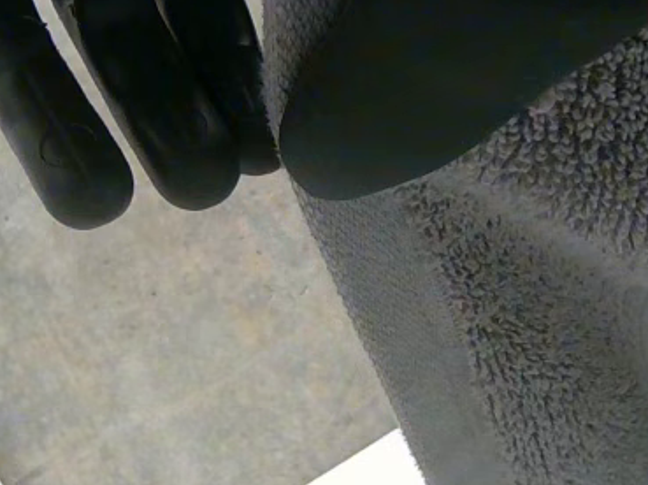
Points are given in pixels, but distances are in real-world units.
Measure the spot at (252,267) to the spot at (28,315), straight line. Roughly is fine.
20 centimeters.
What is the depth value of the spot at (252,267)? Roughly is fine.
62 centimeters.
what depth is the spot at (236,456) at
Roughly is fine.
62 centimeters.
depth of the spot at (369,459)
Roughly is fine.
61 centimeters.
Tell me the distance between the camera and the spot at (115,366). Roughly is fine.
61 centimeters.
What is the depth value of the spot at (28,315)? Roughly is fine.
60 centimeters.
